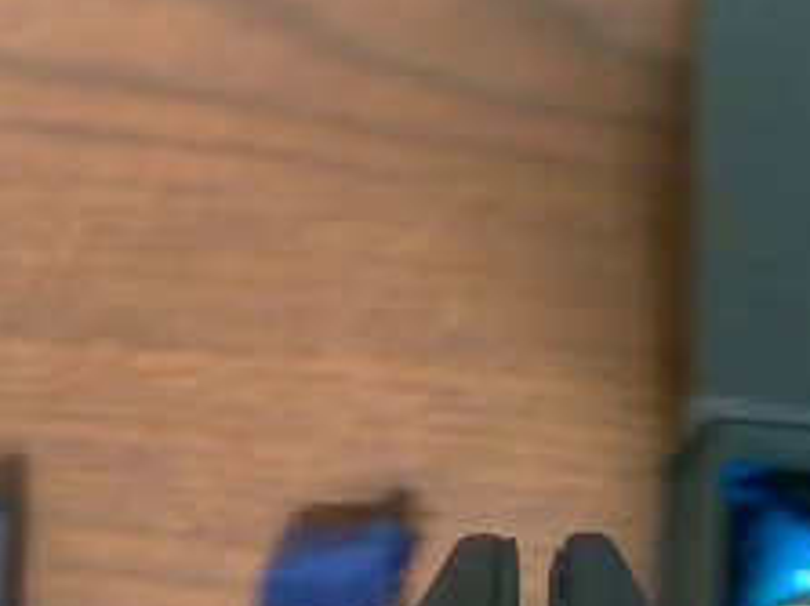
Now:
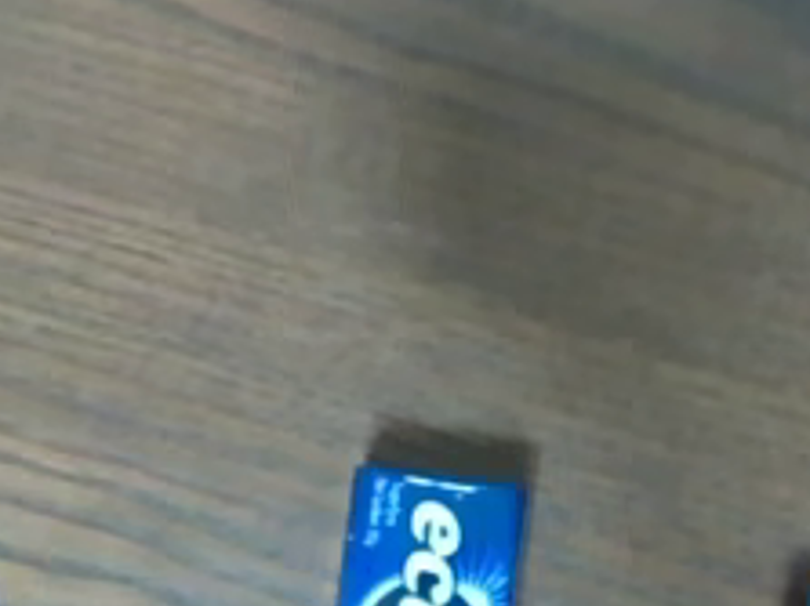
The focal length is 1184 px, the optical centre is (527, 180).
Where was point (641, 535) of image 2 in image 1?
[136, 521]
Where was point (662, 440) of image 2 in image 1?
[149, 427]
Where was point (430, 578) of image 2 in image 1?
out of view
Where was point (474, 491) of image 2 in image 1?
out of view
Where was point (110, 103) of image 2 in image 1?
out of view
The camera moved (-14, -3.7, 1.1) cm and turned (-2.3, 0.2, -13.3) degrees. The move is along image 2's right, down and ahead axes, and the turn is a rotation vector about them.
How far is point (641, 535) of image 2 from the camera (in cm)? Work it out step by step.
In image 1: (136, 521)
Lens distortion: small
Without the rotation = (136, 521) rotated by (2.3, -0.2, 13.3) degrees = (73, 373)
Disparity in x = 73 - 641 = -568 px
Pixels from centre = 73 - 527 = -454 px
Depth = (focal length · move right - pixels from centre · move ahead) / disparity = (1184 · (-14) - (-454) · 1.1) / (-568) = (-16576 - (-499.4)) / (-568) = -16076.6 / (-568) = 28.3 cm
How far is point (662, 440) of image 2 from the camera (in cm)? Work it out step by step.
In image 1: (149, 427)
Lens distortion: small
Without the rotation = (149, 427) rotated by (2.3, -0.2, 13.3) degrees = (106, 285)
Disparity in x = 106 - 662 = -556 px
Pixels from centre = 106 - 527 = -421 px
Depth = (focal length · move right - pixels from centre · move ahead) / disparity = (1184 · (-14) - (-421) · 1.1) / (-556) = (-16576 - (-463.1)) / (-556) = -16112.9 / (-556) = 29.0 cm
